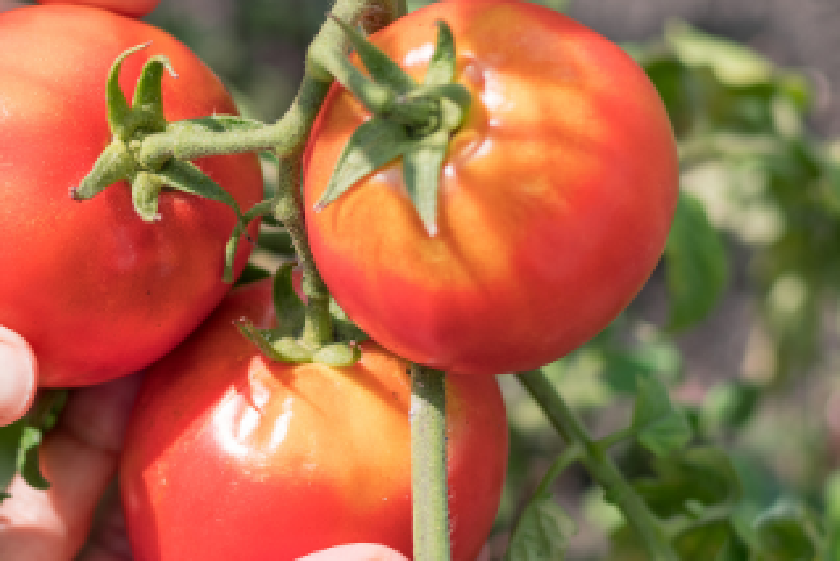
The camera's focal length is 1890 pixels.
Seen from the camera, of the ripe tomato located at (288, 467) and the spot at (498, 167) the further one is the ripe tomato located at (288, 467).
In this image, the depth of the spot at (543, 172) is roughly 30.5 centimetres.
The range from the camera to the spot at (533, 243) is 30.6 centimetres.
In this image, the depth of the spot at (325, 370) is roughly 35.8 centimetres.
